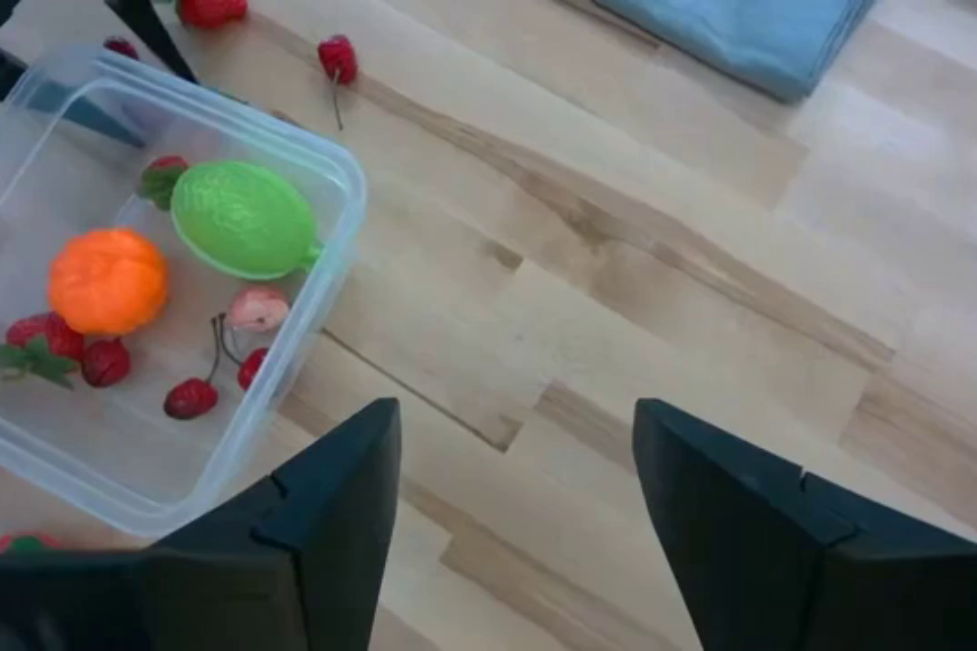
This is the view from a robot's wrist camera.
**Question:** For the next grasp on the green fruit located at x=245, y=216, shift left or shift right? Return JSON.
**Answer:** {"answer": "left"}

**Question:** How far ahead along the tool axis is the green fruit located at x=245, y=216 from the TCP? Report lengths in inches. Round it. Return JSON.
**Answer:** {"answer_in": 6}

